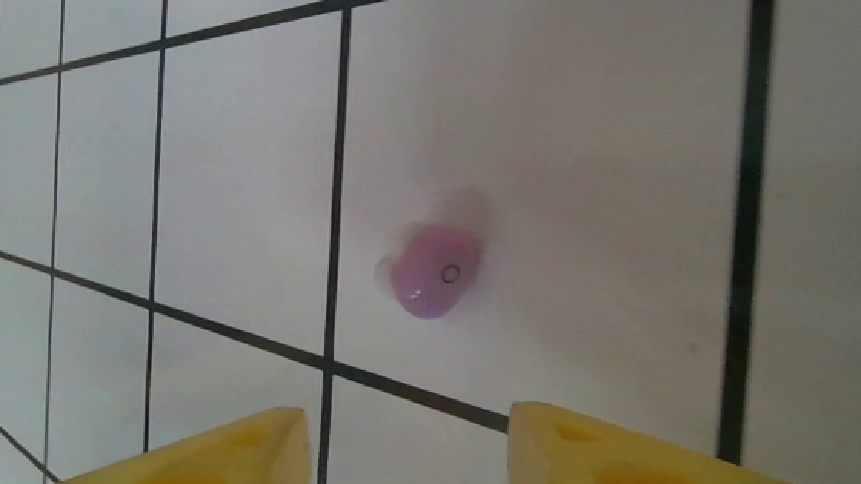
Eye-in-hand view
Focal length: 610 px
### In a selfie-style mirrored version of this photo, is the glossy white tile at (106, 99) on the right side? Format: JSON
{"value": "yes"}

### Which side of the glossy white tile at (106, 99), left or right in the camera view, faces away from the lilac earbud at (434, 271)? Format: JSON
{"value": "left"}

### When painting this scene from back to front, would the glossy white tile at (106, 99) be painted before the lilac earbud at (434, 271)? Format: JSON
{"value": "yes"}

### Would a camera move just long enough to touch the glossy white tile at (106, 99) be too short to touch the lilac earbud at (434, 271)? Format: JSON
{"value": "no"}

